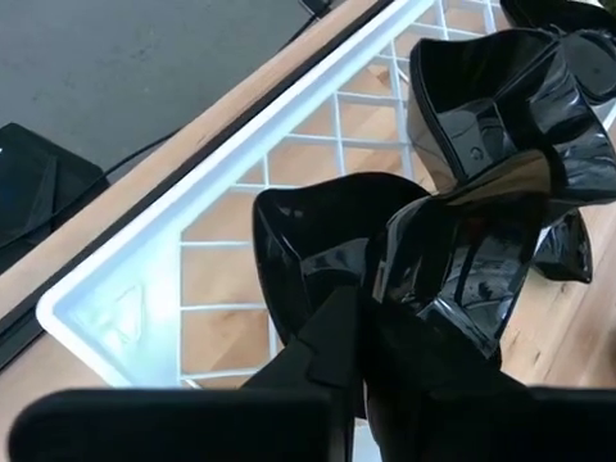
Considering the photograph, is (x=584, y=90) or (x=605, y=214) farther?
(x=605, y=214)

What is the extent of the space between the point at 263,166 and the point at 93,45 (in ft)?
4.44

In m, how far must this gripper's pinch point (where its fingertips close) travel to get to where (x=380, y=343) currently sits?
0.03

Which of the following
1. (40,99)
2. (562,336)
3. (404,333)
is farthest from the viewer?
(40,99)

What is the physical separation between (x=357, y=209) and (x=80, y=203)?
1.936 feet

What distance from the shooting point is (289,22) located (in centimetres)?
149.5

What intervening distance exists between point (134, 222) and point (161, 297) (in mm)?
30

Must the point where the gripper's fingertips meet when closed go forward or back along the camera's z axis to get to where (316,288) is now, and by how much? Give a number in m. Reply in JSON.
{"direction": "forward", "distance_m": 0.040}

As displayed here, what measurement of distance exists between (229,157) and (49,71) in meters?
1.33

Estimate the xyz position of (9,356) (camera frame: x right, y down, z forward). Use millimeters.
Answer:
(-181, 76, 255)

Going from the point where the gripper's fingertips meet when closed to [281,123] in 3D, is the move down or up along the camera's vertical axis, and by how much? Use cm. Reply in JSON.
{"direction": "up", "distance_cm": 6.9}

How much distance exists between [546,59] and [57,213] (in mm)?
637

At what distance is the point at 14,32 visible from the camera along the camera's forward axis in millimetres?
1210

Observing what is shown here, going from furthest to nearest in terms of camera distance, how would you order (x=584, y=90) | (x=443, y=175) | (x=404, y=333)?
(x=584, y=90), (x=443, y=175), (x=404, y=333)

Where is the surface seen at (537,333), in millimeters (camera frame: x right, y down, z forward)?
(215, 96, 381)

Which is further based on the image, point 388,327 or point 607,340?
point 607,340

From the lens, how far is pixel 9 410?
0.26 m

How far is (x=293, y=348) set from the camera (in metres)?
0.07

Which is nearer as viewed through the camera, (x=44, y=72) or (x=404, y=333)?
(x=404, y=333)

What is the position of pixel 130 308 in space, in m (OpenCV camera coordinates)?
(-0.066, 0.029, 0.156)

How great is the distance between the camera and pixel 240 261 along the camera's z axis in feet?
1.08

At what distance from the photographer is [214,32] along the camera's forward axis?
4.581 feet

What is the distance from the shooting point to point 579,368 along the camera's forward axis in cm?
38.3

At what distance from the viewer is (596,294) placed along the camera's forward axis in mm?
412

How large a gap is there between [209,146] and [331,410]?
0.32 meters

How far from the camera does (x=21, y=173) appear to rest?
2.038 ft

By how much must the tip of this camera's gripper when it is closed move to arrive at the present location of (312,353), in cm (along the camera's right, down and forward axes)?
(-1.3, 0.0, -4.1)
